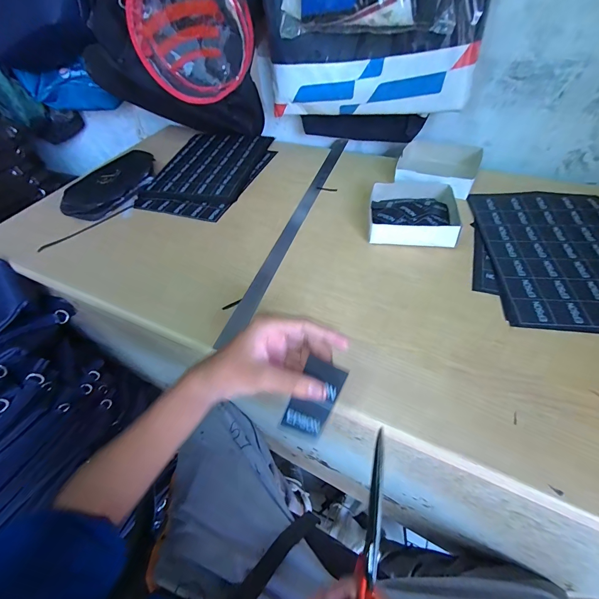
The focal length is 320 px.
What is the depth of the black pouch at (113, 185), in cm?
67.4
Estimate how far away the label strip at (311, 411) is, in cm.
29.1
